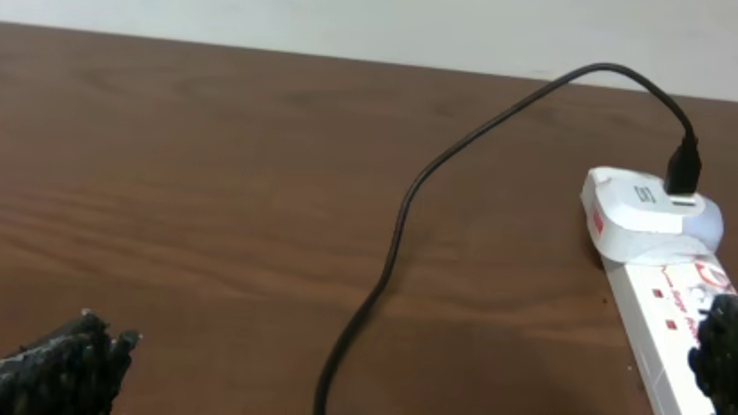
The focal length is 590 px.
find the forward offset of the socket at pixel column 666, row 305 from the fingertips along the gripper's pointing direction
17.3 cm more.
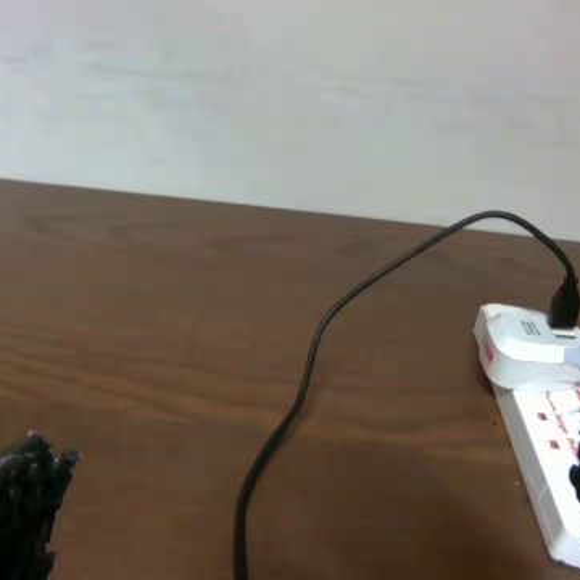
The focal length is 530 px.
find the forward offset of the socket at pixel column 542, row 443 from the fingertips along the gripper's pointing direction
16.1 cm more.
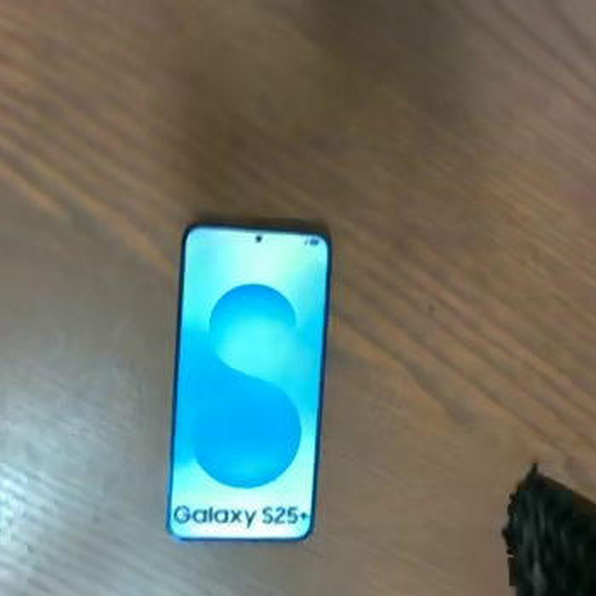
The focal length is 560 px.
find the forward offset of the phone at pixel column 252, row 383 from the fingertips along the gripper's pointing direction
16.0 cm more.
